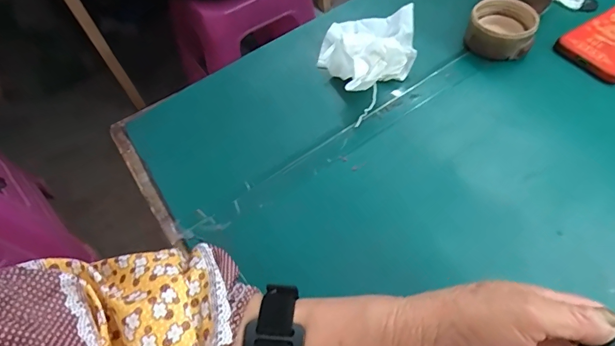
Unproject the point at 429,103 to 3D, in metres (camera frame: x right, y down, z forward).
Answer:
(0.126, -0.072, 0.412)

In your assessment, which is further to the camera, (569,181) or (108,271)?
(569,181)

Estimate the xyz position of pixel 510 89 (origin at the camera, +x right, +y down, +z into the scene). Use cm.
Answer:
(21.1, -8.7, 41.7)

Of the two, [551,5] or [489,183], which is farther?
[551,5]

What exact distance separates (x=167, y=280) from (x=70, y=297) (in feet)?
0.167

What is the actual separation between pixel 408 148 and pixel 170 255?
0.237 meters

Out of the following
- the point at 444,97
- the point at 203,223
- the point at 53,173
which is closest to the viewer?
the point at 203,223

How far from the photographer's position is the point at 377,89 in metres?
0.430

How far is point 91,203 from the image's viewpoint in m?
1.182

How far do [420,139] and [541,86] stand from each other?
0.485ft

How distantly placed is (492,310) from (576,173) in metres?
0.216

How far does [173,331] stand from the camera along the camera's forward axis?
0.221 meters

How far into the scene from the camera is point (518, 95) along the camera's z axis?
0.412 m

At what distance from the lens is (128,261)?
255 mm

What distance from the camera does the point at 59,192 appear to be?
3.773ft

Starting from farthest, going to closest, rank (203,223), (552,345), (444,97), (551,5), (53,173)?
(53,173)
(551,5)
(444,97)
(203,223)
(552,345)

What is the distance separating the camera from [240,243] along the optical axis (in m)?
0.340

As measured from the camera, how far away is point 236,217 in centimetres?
35.4

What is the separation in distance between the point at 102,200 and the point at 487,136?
113.5 centimetres

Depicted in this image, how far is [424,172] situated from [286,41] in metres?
0.231

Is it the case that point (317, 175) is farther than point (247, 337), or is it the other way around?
point (317, 175)

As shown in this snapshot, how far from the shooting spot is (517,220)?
0.346 meters

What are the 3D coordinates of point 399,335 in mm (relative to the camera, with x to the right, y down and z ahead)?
(52, 91, 228)
